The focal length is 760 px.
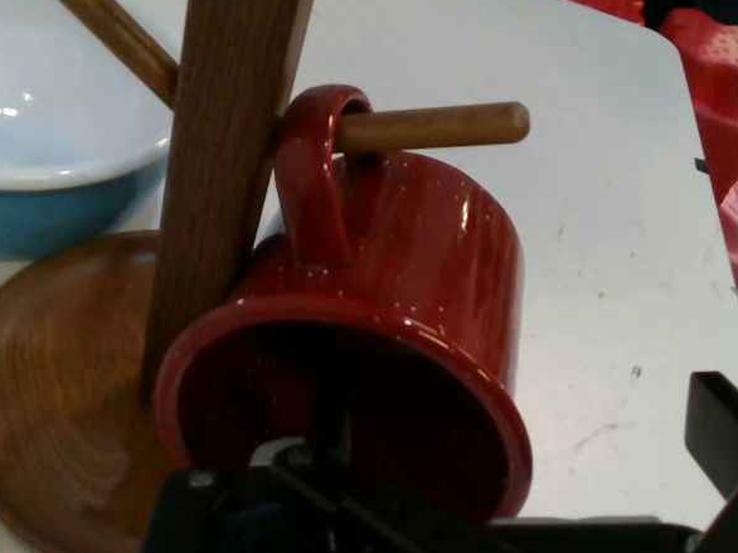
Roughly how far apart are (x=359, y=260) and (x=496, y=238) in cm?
5.4

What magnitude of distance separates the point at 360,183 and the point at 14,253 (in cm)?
16.4

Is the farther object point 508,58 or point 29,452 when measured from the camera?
point 508,58

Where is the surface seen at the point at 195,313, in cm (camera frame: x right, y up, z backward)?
(-5.4, -1.1, -23.8)

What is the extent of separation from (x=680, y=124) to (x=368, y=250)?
44.0 cm

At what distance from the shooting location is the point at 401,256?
0.199 meters

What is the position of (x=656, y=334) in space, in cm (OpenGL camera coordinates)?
(14.9, -3.0, -39.7)

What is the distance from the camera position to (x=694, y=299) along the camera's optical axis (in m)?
0.425

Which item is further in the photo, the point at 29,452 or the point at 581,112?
the point at 581,112

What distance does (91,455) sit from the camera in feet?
0.851

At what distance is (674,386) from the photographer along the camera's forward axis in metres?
0.374

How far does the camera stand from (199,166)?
0.198m

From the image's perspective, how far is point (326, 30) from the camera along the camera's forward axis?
20.29 inches

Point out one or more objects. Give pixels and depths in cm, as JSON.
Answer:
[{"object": "post", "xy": [227, 156], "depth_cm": 19.3}, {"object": "red mug", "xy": [377, 333], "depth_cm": 18.0}, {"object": "wooden peg", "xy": [440, 127], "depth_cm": 17.4}, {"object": "bowl", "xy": [51, 130], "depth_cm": 36.8}]

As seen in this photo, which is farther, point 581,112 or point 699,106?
point 699,106

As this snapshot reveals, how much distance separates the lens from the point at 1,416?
0.854 ft

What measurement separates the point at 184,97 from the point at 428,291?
7.6 cm

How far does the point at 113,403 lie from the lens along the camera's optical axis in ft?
0.896
